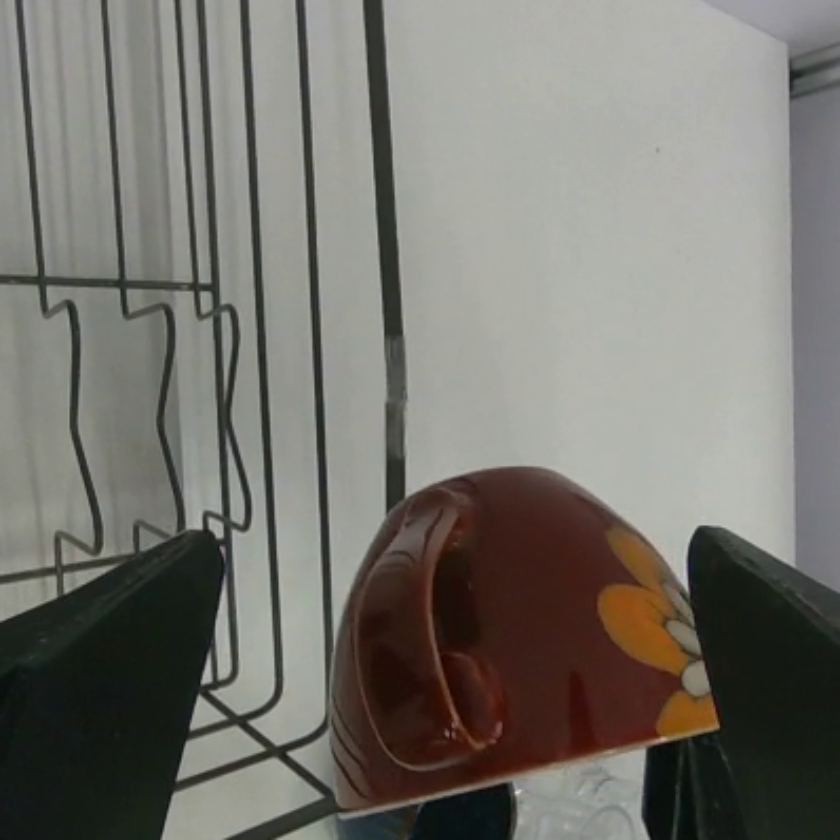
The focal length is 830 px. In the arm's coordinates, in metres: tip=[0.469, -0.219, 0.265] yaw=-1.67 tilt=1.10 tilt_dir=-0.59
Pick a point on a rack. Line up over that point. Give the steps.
Rack: pixel (43, 277)
Spot straight below the gripper: (51, 508)
Offset right in the image: about -0.006 m
Offset up in the image: about 0.091 m
Image right, in the arm's axes = (cos(yaw), sin(yaw)) = (cos(-1.67), sin(-1.67)) = (-0.099, -0.995)
Image up, in the arm's axes = (-sin(yaw), cos(yaw)) = (0.995, -0.099)
Move = offset right * image right + offset up * image up = -0.006 * (-0.099, -0.995) + 0.091 * (0.995, -0.099) = (0.091, -0.003) m
Target = tip + move = (0.469, -0.219) + (0.091, -0.003) = (0.560, -0.222) m
Length of the move = sqrt(0.091^2 + (-0.003)^2) = 0.091 m
Lined up already (within 0.02 m)? 0.091 >= 0.02, so no
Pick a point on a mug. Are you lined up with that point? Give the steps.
Mug: pixel (516, 640)
Spot straight below the gripper: (51, 508)
Offset right in the image: about 0.039 m
Offset up in the image: about -0.025 m
Image right, in the arm's axes = (cos(yaw), sin(yaw)) = (cos(-1.67), sin(-1.67)) = (-0.099, -0.995)
Image up, in the arm's axes = (-sin(yaw), cos(yaw)) = (0.995, -0.099)
Move = offset right * image right + offset up * image up = 0.039 * (-0.099, -0.995) + (-0.025) * (0.995, -0.099) = (-0.029, -0.036) m
Target = tip + move = (0.469, -0.219) + (-0.029, -0.036) = (0.440, -0.255) m
Length of the move = sqrt((-0.029)^2 + (-0.036)^2) = 0.046 m
Lined up (within 0.02 m)? 0.046 >= 0.02, so no
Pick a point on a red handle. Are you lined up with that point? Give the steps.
Red handle: pixel (431, 695)
Spot straight below the gripper: (51, 508)
Offset right in the image: about 0.014 m
Offset up in the image: about -0.034 m
Image right, in the arm's axes = (cos(yaw), sin(yaw)) = (cos(-1.67), sin(-1.67)) = (-0.099, -0.995)
Image up, in the arm's axes = (-sin(yaw), cos(yaw)) = (0.995, -0.099)
Move = offset right * image right + offset up * image up = 0.014 * (-0.099, -0.995) + (-0.034) * (0.995, -0.099) = (-0.035, -0.011) m
Target = tip + move = (0.469, -0.219) + (-0.035, -0.011) = (0.434, -0.230) m
Length of the move = sqrt((-0.035)^2 + (-0.011)^2) = 0.037 m
Lined up (within 0.02 m)? 0.037 >= 0.02, so no
